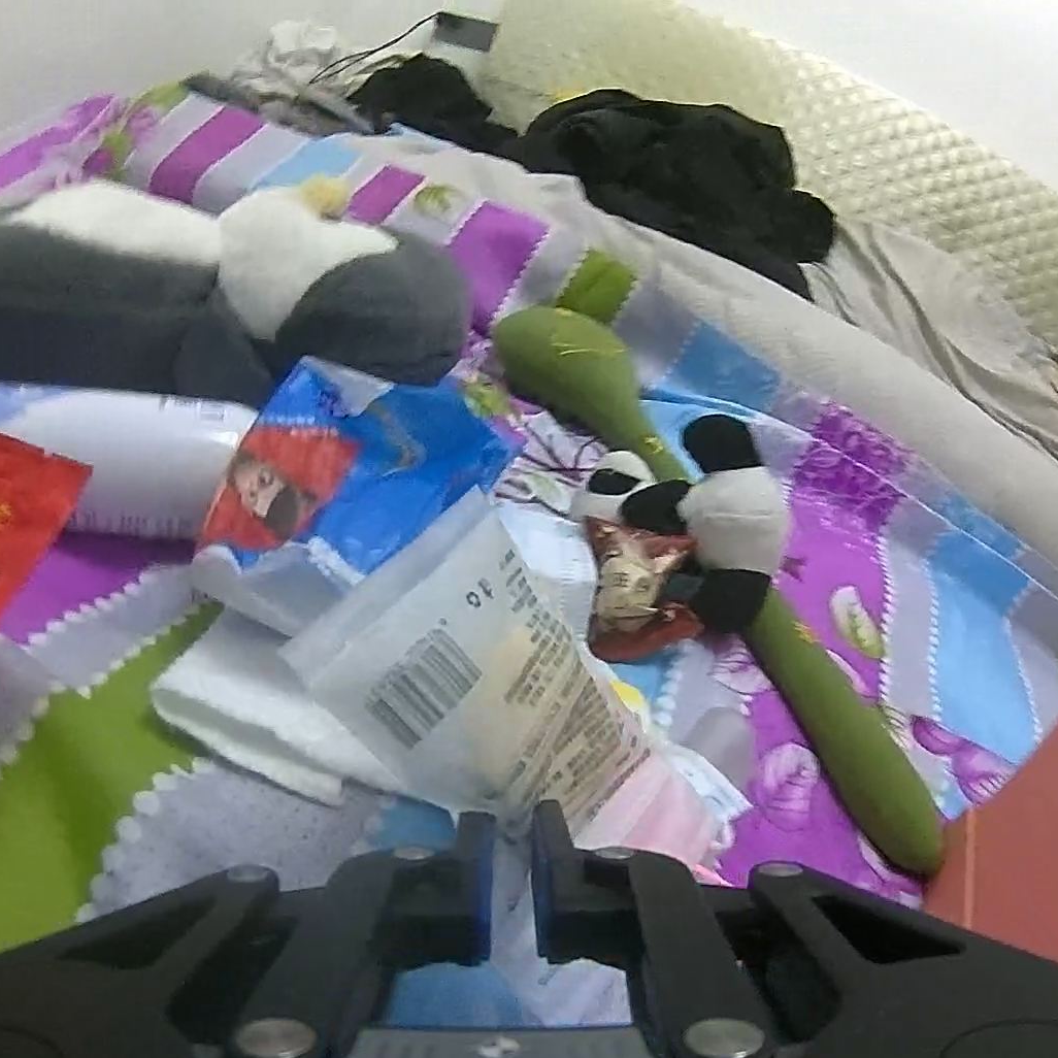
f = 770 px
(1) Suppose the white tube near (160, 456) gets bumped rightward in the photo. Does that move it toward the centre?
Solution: yes
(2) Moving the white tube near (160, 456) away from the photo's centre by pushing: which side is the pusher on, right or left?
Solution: right
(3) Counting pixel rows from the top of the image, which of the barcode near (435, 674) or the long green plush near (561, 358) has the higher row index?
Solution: the barcode
